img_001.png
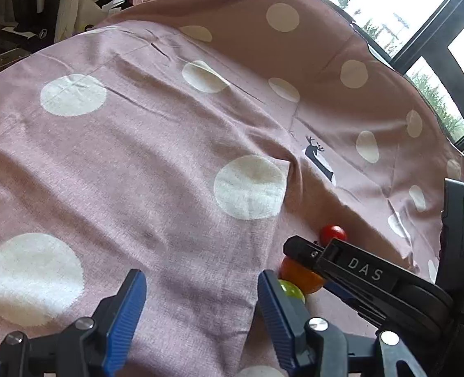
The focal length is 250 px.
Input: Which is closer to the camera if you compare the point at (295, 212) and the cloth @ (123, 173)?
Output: the cloth @ (123, 173)
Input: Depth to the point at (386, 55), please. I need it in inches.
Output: about 36.4 inches
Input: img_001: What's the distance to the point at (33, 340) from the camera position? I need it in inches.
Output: about 2.2 inches
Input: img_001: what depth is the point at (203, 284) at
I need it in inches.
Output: about 5.9 inches
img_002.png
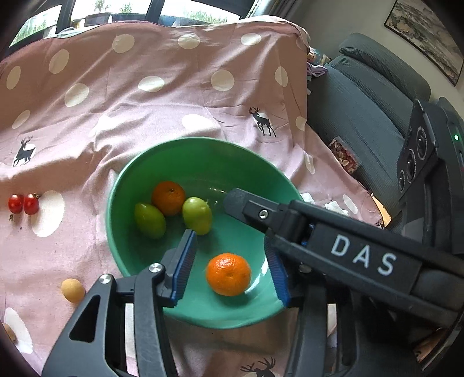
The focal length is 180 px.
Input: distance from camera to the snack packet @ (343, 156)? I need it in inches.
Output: about 18.8 inches
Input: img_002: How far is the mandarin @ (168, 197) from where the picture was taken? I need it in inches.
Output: about 7.5 inches
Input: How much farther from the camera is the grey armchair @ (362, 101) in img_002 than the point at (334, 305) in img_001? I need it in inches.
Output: 11.5 inches
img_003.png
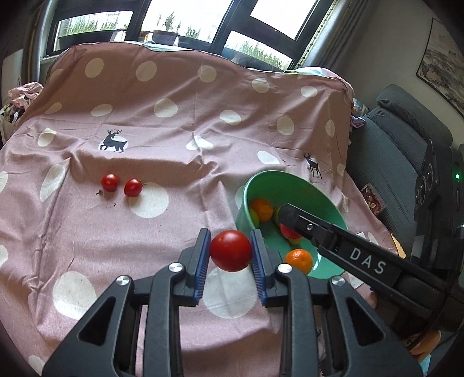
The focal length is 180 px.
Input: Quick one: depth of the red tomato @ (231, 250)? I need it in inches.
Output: about 4.1 inches
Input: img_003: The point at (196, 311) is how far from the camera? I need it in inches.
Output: about 6.6 inches
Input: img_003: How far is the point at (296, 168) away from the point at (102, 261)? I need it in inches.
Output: about 20.5 inches
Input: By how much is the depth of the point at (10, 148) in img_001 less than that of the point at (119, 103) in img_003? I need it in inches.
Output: 10.3 inches
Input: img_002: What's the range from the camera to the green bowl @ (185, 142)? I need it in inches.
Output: about 7.8 inches
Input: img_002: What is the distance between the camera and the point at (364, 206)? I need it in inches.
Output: about 17.9 inches
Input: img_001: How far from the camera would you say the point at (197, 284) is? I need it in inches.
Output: about 5.9 inches
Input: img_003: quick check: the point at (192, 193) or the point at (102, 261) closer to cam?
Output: the point at (102, 261)
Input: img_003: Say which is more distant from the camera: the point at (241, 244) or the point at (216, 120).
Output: the point at (216, 120)
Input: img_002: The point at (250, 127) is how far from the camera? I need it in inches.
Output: about 16.7 inches
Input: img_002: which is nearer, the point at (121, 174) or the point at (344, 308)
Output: the point at (344, 308)
